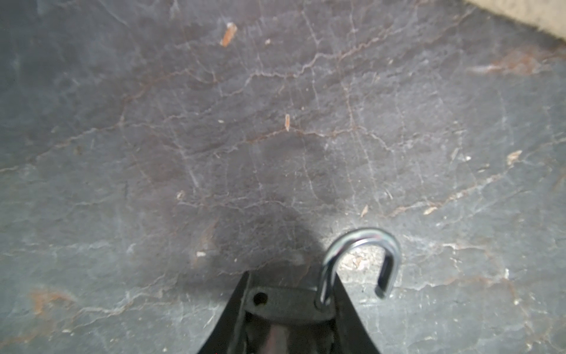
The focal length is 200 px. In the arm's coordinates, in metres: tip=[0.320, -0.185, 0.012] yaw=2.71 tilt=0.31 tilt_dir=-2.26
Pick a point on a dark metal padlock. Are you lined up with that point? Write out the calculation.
Dark metal padlock: pixel (274, 320)
Where the gripper would land: (284, 279)
Offset right in the image ~ -0.006 m
Offset up in the image ~ 0.010 m (measured parallel to the ground, though from here the point appears below the landing spot)
Image right, in the arm's axes = (cos(yaw), sin(yaw)) = (cos(2.71), sin(2.71)) = (-0.908, 0.418)
Image up, in the arm's axes = (-sin(yaw), cos(yaw)) = (-0.418, -0.908)
Move = offset right * image right + offset up * image up = -0.006 * (-0.908, 0.418) + 0.010 * (-0.418, -0.908) = (0.001, -0.012) m
Target = tip + move = (0.320, -0.185) + (0.001, -0.012) = (0.321, -0.197) m
Distance to move = sqrt(0.001**2 + (-0.012)**2) = 0.012 m
Lined up (within 0.02 m)? 0.012 < 0.02, so yes
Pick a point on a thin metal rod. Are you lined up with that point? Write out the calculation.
Thin metal rod: pixel (388, 274)
Where the gripper would land: (284, 279)
Offset right in the image ~ 0.052 m
Offset up in the image ~ 0.001 m
Image right, in the arm's axes = (cos(yaw), sin(yaw)) = (cos(2.71), sin(2.71)) = (-0.908, 0.418)
Image up, in the arm's axes = (-sin(yaw), cos(yaw)) = (-0.418, -0.908)
Move = offset right * image right + offset up * image up = 0.052 * (-0.908, 0.418) + 0.001 * (-0.418, -0.908) = (-0.048, 0.021) m
Target = tip + move = (0.320, -0.185) + (-0.048, 0.021) = (0.272, -0.164) m
Distance to move = sqrt((-0.048)**2 + 0.021**2) = 0.052 m
Lined up (within 0.02 m)? 0.052 >= 0.02, so no
